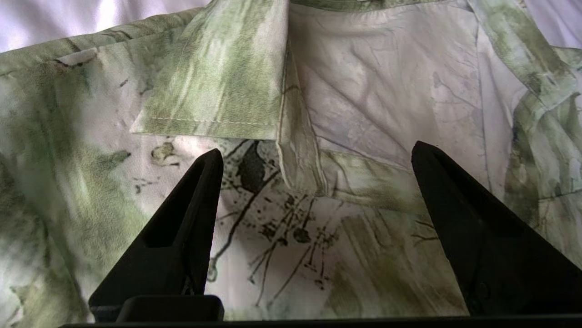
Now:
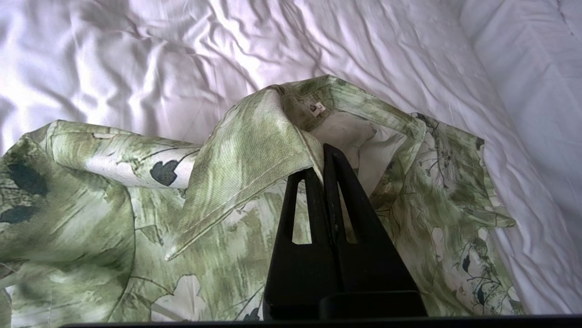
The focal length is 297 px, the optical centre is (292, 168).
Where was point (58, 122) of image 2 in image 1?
out of view
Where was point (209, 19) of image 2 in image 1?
out of view
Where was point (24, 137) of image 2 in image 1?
out of view
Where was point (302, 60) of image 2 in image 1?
out of view
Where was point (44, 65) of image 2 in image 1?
out of view
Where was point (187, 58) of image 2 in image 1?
out of view
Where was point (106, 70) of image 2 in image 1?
out of view
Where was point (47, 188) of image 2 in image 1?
out of view
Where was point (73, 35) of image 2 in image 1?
out of view
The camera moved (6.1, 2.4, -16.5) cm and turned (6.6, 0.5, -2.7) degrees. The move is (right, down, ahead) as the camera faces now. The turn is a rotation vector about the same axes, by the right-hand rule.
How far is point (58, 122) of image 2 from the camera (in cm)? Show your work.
Match in image 1: out of view, so can't triangulate
Estimated depth ≈ 25.5 cm
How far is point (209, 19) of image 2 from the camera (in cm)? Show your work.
Match in image 1: out of view, so can't triangulate
Estimated depth ≈ 38.3 cm
